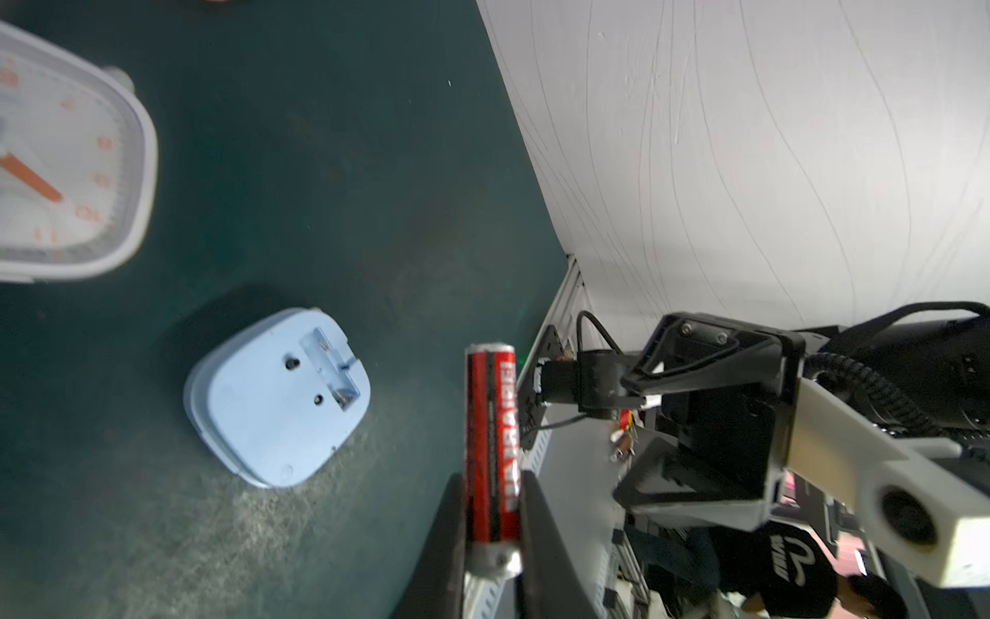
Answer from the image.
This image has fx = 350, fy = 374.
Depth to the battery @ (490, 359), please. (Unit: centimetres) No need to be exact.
About 10cm

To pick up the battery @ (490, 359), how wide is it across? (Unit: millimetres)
About 14mm

